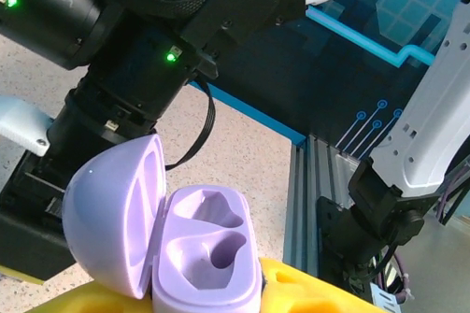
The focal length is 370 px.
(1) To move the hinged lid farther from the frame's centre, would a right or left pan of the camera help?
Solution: Right.
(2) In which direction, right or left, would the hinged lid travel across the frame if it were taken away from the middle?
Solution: Left.
